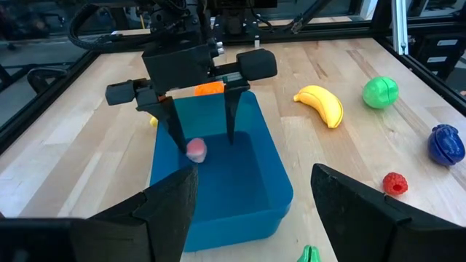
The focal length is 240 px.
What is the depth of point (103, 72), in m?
0.544
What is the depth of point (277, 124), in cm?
37.0
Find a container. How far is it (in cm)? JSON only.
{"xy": [245, 190], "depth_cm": 28.1}
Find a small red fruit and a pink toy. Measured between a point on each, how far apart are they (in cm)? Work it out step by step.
Small red fruit: at (395, 184), depth ≈ 25.7 cm
Pink toy: at (196, 148), depth ≈ 30.4 cm
Gap in the image plane ≈ 22.9 cm
Depth gap = 30.4 - 25.7 = 4.7 cm
Straight-line distance = √(gap in the image plane² + depth gap²) = √(22.9² + 4.7²) = 23.4 cm
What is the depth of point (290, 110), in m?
0.394
